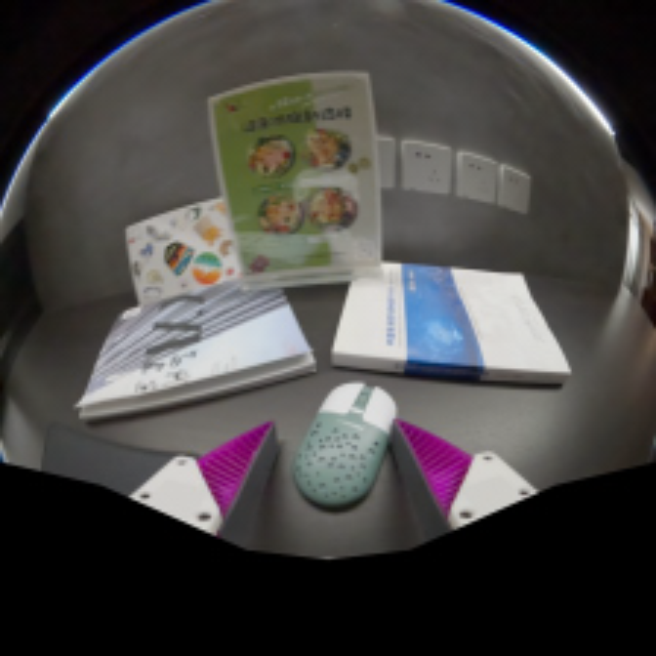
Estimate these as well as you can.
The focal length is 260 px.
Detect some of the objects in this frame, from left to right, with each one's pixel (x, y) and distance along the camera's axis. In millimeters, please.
white sticker-patterned card: [191, 247], 371 mm
gray striped book: [226, 338], 284 mm
green and white computer mouse: [341, 455], 140 mm
white wall socket: [385, 144], 317 mm
white and blue book: [405, 317], 287 mm
white wall socket: [426, 165], 335 mm
white wall socket: [475, 174], 335 mm
white wall socket: [513, 191], 344 mm

